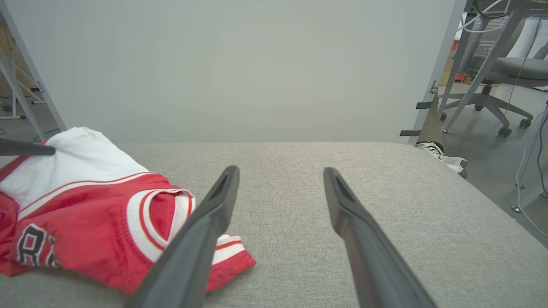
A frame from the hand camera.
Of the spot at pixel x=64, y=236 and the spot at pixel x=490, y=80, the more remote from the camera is the spot at pixel x=490, y=80.
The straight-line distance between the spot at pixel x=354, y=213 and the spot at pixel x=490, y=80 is 177.6 cm.
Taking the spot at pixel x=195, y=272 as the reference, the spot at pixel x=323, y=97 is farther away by 55.4 cm.
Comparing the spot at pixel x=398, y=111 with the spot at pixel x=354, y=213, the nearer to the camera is the spot at pixel x=354, y=213.
